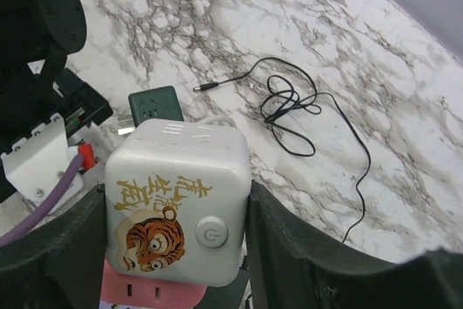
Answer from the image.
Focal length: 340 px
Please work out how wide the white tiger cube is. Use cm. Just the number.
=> 5.4
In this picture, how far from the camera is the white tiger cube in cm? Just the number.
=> 13.0
